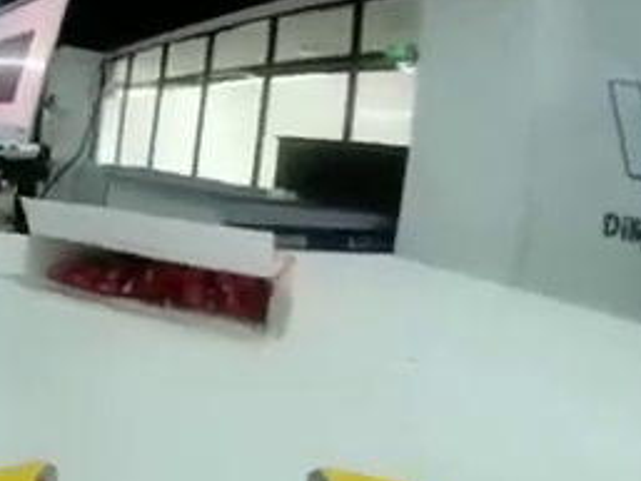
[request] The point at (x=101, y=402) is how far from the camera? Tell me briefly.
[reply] Around 0.26 m.
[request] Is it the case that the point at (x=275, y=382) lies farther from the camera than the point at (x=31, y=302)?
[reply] No.
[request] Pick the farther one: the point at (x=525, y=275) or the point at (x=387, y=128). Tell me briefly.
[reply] The farther one is the point at (x=387, y=128).
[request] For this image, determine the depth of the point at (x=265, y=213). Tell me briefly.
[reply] Roughly 2.28 m from the viewpoint.
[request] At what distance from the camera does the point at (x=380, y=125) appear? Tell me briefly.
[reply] I'd say 3.67 m.
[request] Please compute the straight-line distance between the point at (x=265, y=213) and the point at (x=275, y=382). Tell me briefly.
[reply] roughly 1.96 m
